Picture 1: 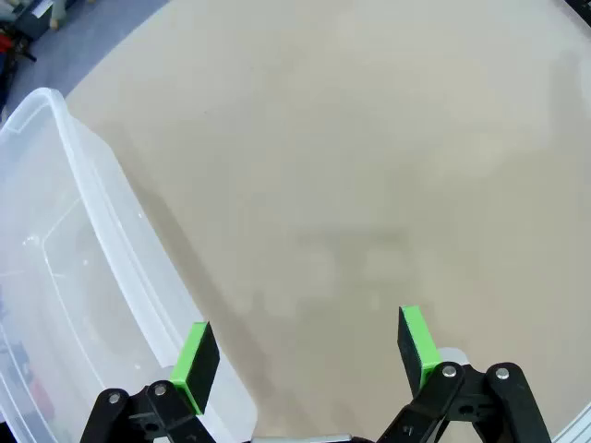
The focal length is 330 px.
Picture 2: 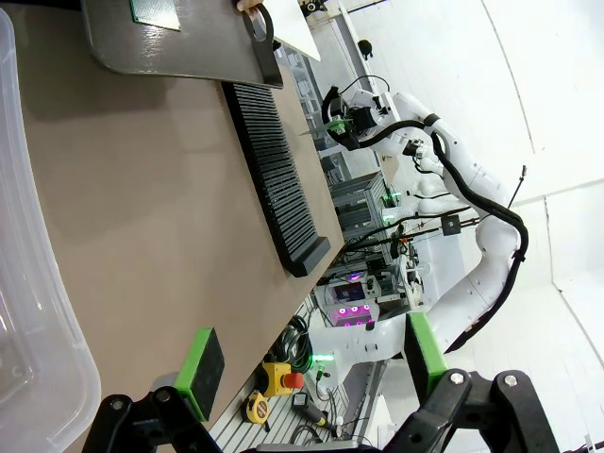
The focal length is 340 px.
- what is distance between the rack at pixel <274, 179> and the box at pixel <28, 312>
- roughly 21.9 inches
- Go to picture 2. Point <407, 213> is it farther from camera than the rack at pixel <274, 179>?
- yes
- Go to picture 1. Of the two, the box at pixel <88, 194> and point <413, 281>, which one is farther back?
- Point <413, 281> is the more distant one.
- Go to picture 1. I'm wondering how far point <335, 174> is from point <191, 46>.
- Looks like 8.0 inches.
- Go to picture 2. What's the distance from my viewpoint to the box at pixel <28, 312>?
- It's 7.9 inches away.
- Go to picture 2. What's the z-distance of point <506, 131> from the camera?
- About 131.0 inches.
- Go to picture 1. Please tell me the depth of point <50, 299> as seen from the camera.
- 11.4 inches, roughly.
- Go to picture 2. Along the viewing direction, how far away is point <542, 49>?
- Point <542, 49> sits about 109.8 inches away.
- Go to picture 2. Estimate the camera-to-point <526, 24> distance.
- Roughly 108.6 inches from the viewpoint.
